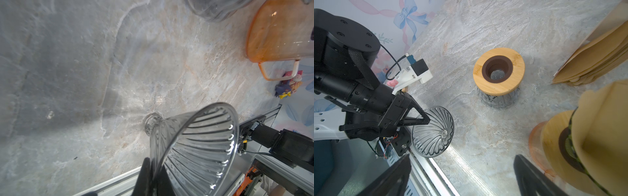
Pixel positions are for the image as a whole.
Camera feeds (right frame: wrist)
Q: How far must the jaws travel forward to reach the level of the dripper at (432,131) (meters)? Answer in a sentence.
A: For the fingertips to be even with the dripper at (432,131), the arm must advance 0.16 m.
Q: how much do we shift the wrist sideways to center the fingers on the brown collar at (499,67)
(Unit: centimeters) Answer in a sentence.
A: The side-to-side move that centers the gripper on the brown collar at (499,67) is 8 cm to the right.
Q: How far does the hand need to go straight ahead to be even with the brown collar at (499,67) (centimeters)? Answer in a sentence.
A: Depth-wise, along the approach, the brown collar at (499,67) lies in front of the fingers by 17 cm.
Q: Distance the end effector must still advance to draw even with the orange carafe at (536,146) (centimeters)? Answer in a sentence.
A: Moving straight along its axis, the tool tip reaches the level of the orange carafe at (536,146) after 10 cm.
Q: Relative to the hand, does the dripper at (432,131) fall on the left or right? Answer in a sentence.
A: To grasp the dripper at (432,131), the jaws have to slide left.
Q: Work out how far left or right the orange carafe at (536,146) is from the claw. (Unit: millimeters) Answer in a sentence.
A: For the fingers to line up with the orange carafe at (536,146), the hand should shift 159 mm to the right.
